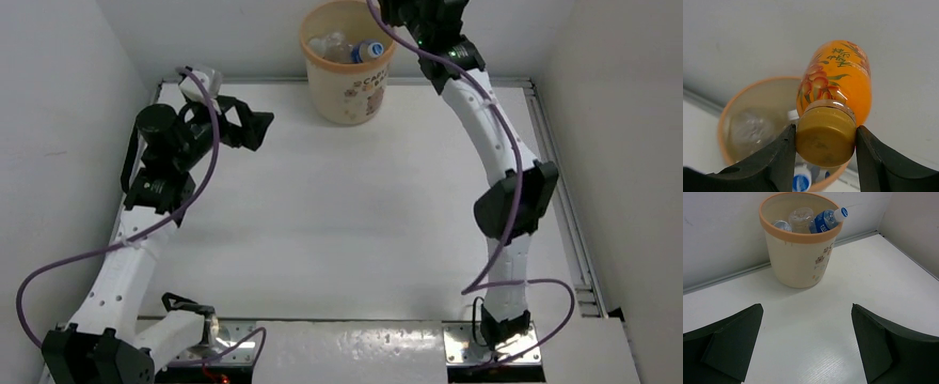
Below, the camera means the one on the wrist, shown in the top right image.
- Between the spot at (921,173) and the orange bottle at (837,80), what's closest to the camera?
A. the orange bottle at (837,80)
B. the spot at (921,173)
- B
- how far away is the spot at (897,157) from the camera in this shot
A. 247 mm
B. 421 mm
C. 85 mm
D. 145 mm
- C
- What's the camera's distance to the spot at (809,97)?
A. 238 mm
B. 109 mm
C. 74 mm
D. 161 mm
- D
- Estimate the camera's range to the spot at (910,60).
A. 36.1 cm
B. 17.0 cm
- A
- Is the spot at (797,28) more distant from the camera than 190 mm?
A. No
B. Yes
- B
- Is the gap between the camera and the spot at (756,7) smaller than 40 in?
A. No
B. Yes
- B
